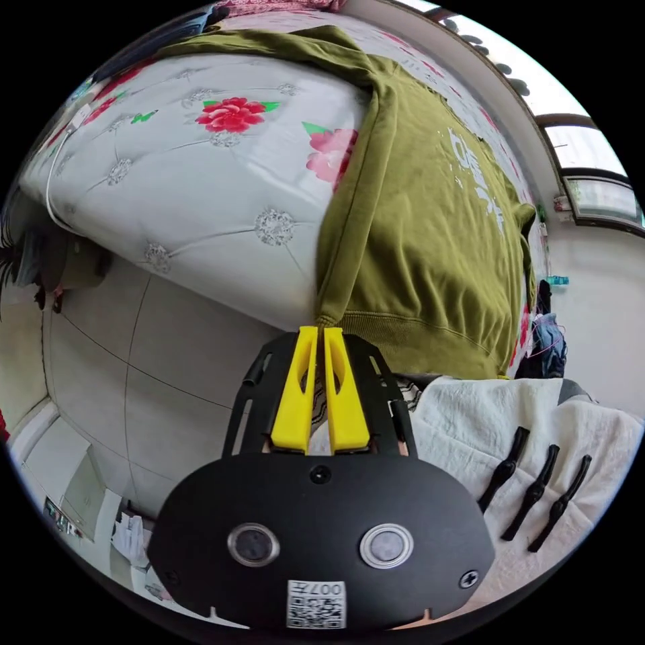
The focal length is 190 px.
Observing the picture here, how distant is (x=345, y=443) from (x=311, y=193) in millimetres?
185

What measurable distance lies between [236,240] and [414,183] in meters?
0.224

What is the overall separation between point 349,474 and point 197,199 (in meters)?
0.196

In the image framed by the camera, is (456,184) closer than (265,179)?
No

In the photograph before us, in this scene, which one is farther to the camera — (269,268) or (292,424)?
(269,268)

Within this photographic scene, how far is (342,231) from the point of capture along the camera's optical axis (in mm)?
150

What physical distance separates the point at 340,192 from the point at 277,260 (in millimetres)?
90

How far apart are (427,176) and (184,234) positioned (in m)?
0.300

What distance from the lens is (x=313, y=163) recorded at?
0.468 feet

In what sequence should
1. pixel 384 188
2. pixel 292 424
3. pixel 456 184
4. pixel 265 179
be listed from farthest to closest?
pixel 456 184
pixel 384 188
pixel 265 179
pixel 292 424

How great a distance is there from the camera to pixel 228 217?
0.407ft

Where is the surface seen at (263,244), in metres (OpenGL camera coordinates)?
(-0.049, 0.067, -0.138)

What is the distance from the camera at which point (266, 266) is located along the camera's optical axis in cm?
14.3

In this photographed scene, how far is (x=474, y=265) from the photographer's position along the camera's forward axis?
0.757 feet

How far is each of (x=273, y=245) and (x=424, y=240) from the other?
0.530 ft

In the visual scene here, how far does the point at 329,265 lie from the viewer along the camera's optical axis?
153 mm

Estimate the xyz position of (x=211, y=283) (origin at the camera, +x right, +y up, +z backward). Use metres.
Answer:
(-0.095, 0.038, -0.140)

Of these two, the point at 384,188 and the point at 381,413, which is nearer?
the point at 381,413

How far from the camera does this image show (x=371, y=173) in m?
0.143

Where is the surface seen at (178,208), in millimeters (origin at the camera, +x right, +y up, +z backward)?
(-119, 97, -107)

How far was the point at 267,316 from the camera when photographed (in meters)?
0.175

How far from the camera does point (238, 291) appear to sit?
0.150m

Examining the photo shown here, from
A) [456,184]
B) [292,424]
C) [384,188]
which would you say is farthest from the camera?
[456,184]
